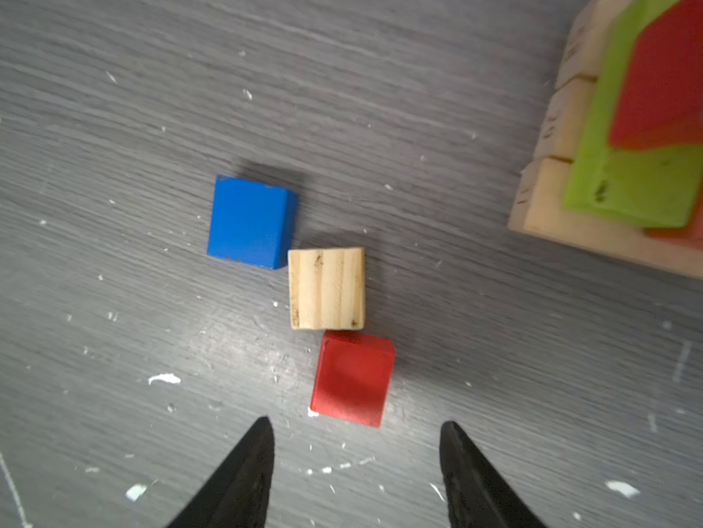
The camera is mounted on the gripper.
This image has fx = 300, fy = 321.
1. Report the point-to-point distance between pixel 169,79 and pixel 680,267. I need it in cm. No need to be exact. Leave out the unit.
20
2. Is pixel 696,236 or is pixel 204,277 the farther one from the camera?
pixel 204,277
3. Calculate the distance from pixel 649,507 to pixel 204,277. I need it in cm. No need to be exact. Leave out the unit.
22
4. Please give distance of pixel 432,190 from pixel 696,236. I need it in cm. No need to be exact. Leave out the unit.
8
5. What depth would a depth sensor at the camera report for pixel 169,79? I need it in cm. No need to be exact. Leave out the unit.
13
